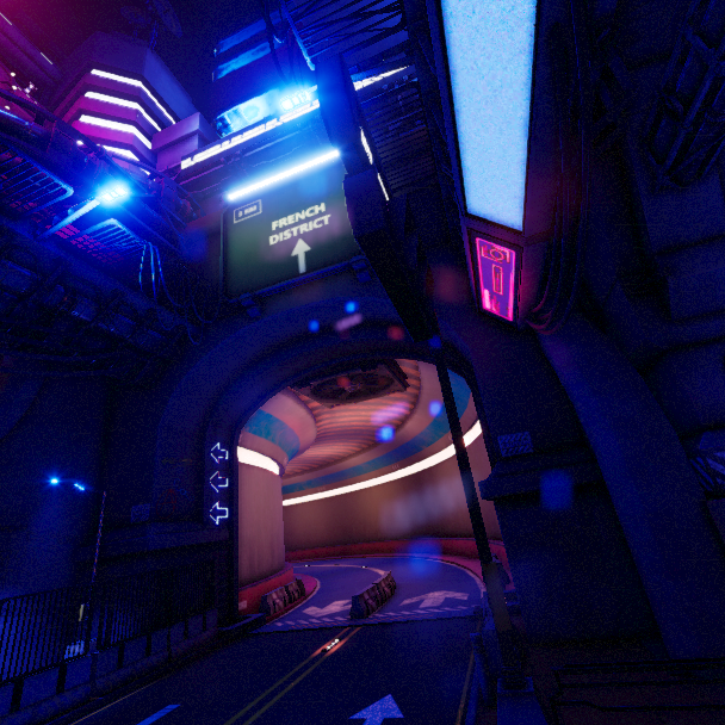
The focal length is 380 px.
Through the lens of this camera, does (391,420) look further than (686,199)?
Yes

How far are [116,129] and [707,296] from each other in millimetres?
33348

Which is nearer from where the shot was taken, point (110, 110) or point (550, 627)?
point (550, 627)

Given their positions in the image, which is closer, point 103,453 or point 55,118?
point 55,118

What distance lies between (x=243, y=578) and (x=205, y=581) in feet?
17.5

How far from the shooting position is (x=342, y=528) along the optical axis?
51159 millimetres

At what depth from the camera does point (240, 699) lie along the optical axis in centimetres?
936

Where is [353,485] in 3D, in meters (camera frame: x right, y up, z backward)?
(-1.15, -16.61, -51.41)

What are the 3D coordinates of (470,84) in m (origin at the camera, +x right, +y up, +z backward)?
(1.64, 4.23, -5.76)

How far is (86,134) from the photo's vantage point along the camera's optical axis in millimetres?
25017

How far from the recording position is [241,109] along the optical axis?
38457 millimetres

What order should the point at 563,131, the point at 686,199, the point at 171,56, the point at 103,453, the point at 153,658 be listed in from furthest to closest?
the point at 171,56 > the point at 103,453 > the point at 153,658 > the point at 686,199 > the point at 563,131

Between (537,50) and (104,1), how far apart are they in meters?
57.5

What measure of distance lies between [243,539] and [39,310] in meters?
14.6

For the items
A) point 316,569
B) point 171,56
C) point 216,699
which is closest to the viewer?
point 216,699

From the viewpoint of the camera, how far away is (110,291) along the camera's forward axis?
13.8m

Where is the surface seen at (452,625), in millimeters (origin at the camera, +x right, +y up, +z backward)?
(3017, -8776, -12730)

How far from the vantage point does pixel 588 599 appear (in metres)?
9.40

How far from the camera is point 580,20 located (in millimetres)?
4152

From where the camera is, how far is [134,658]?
11.7 m

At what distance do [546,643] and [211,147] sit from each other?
27.7 metres

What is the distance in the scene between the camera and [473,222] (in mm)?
8637

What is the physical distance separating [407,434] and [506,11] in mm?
33673
